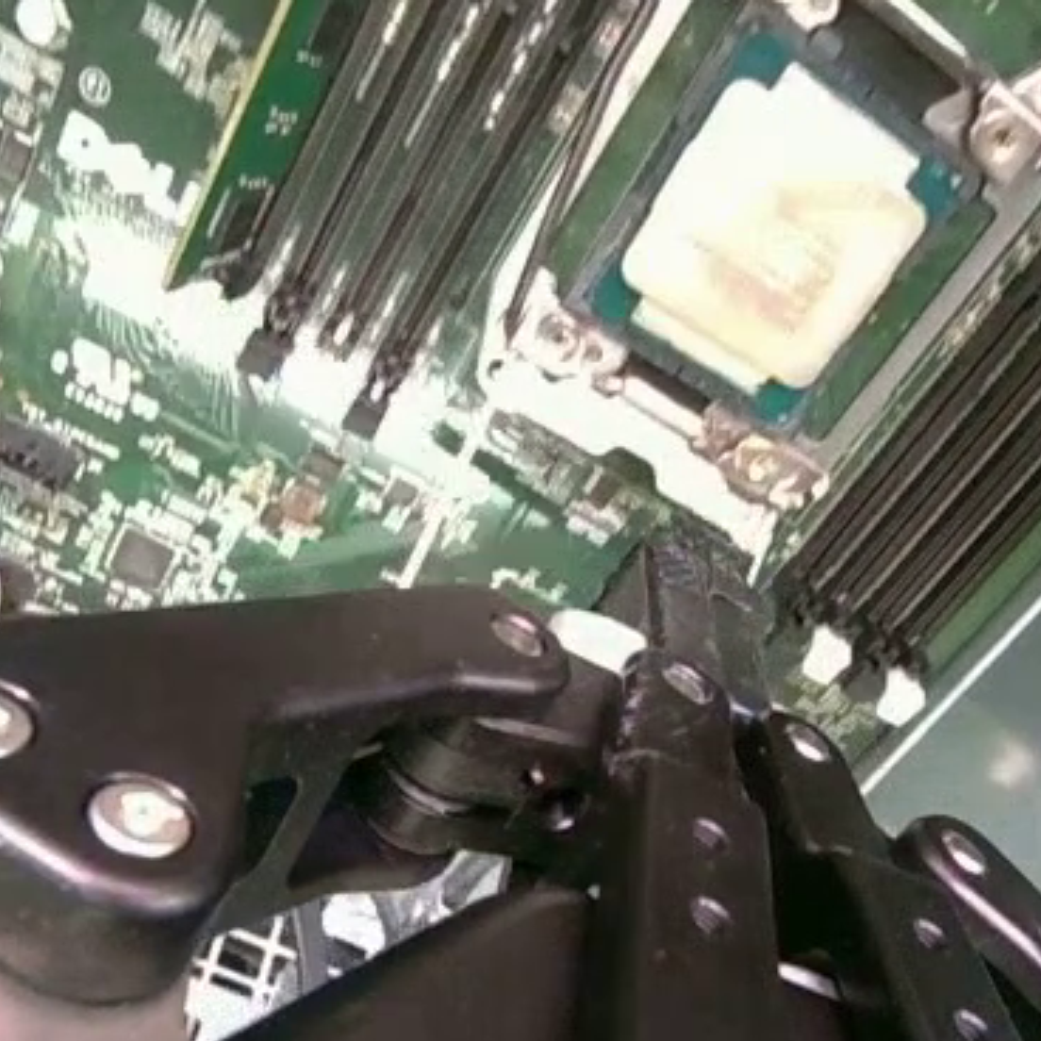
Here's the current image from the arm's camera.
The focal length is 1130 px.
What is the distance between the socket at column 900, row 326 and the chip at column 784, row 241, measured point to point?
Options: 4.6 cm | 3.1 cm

3.1 cm

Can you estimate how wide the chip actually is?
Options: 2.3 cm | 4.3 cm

4.3 cm

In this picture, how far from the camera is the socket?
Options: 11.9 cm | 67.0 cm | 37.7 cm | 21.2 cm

21.2 cm

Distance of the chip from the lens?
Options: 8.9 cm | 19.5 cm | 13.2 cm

19.5 cm

